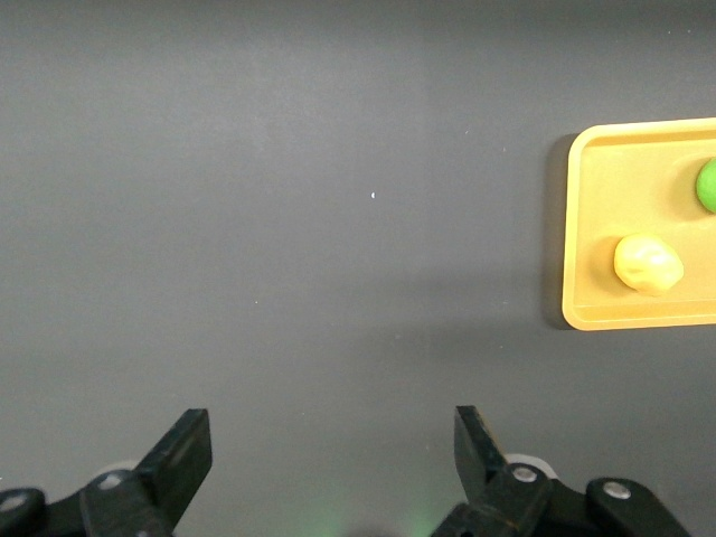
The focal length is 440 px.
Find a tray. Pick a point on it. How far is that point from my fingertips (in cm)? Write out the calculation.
Where the fingertips would meet: pixel (334, 437), depth ≈ 16.4 cm
Tray: pixel (632, 172), depth ≈ 55.5 cm
Forward = object depth - fingertip depth = 55.5 - 16.4 = 39.1 cm
Right of the fingertips ≈ 36.1 cm
Down from the fingertips ≈ -19.2 cm
Straight-line distance = √(forward² + right² + down²) = √(39.1² + 36.1² + (-19.2)²) = 56.6 cm
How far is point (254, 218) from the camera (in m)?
0.581
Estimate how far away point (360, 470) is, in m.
0.662
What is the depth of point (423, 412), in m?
0.638
